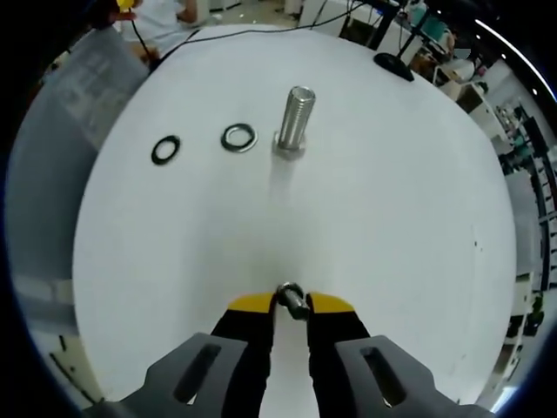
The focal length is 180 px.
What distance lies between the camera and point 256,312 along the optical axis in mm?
83

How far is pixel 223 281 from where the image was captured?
0.426 ft

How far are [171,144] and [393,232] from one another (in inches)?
9.50

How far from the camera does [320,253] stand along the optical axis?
0.146 m

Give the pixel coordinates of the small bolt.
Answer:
(291, 299)

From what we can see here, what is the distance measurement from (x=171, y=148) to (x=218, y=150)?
0.053 meters

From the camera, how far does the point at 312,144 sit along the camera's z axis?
0.172m

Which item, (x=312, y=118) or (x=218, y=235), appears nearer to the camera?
(x=218, y=235)

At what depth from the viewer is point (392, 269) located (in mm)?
151

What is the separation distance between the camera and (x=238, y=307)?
8.5 cm

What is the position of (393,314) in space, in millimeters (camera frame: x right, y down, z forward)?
(108, 101, 140)

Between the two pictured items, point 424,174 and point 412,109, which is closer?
point 424,174

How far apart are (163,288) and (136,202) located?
0.276 ft

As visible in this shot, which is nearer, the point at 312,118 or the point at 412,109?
the point at 312,118

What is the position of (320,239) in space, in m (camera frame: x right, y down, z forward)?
(0.030, 0.022, 0.149)

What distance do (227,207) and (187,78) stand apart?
0.685 ft

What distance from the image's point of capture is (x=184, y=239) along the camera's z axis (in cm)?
13.3

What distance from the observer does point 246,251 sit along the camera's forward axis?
13.9 centimetres
